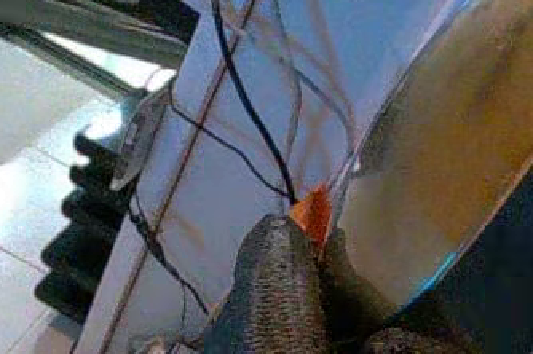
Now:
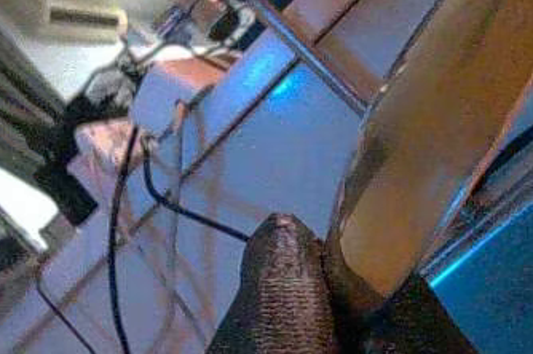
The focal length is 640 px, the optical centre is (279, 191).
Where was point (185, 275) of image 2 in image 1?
[300, 51]
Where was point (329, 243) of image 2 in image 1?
on the gripper
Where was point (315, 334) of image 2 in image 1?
on the gripper
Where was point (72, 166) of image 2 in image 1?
out of view
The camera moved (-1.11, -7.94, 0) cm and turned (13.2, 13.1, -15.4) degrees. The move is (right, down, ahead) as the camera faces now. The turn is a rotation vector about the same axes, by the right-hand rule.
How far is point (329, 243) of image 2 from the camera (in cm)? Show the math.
Match in image 1: it moves with the camera, so can't triangulate
Depth ≈ 7.8 cm
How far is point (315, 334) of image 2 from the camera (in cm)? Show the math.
Match in image 1: it moves with the camera, so can't triangulate
Depth ≈ 6.8 cm
